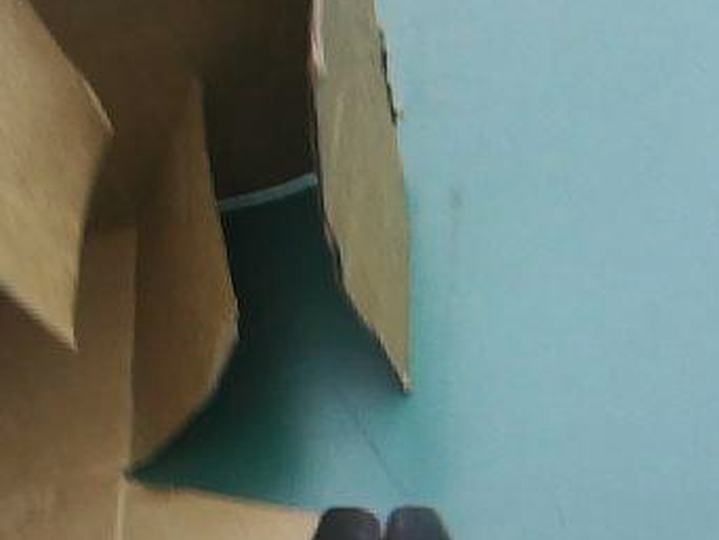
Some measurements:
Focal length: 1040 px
Distance, the spot at pixel x=247, y=532 to the spot at pixel x=509, y=227, in cm?
14
Quick one: depth of the spot at pixel x=509, y=227, in cm?
38
the depth at the spot at pixel x=247, y=532, in cm?
33
Please estimate how far the spot at pixel x=219, y=435 lies from the spot at pixel x=291, y=496. In cm, please.
3
Can you tell how far the spot at pixel x=291, y=496 is from the camera, in cm?
34
Figure out whether the spot at pixel x=219, y=435 or the spot at pixel x=167, y=22 is nearer the camera.
spot at pixel x=167, y=22
what's the real distance the spot at pixel x=635, y=410 to the spot at pixel x=259, y=171
In cm, please.
15
